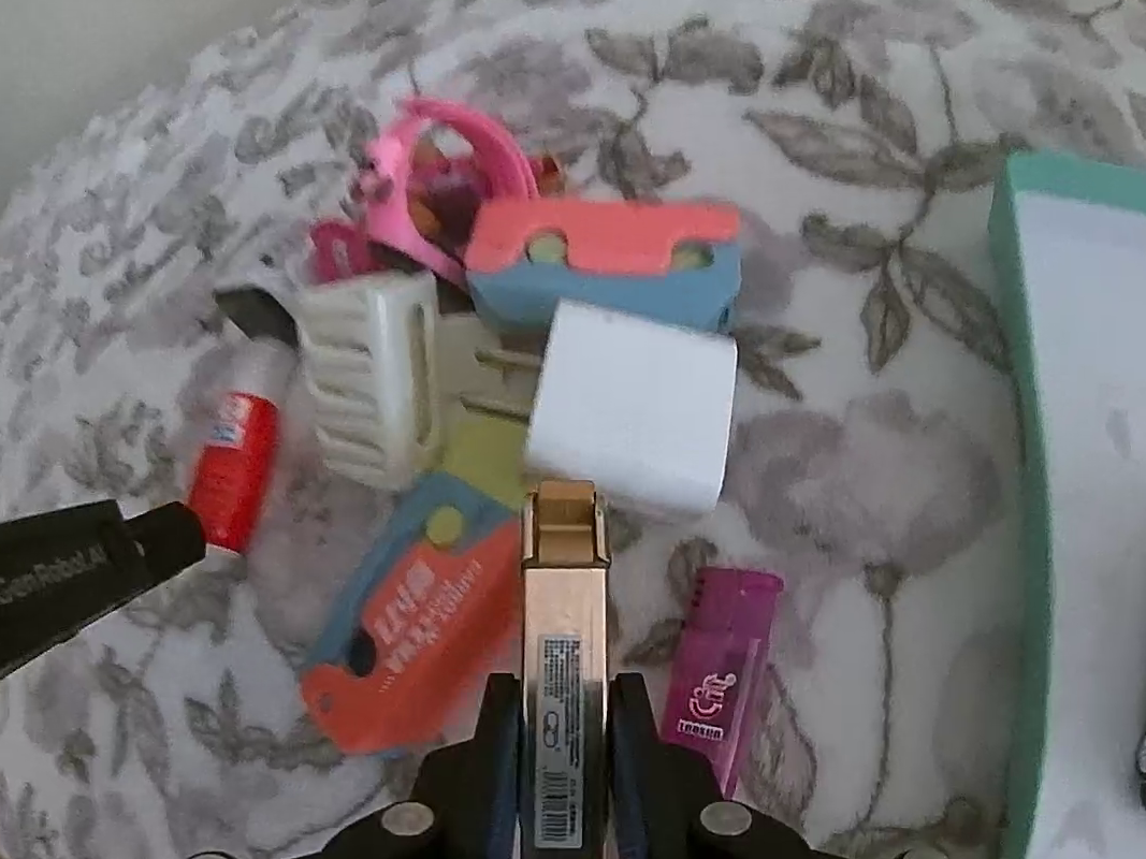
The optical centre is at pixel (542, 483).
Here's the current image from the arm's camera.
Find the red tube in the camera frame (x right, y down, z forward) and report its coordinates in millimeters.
(-102, -17, 194)
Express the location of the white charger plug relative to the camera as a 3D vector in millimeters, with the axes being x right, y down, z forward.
(16, -19, 133)
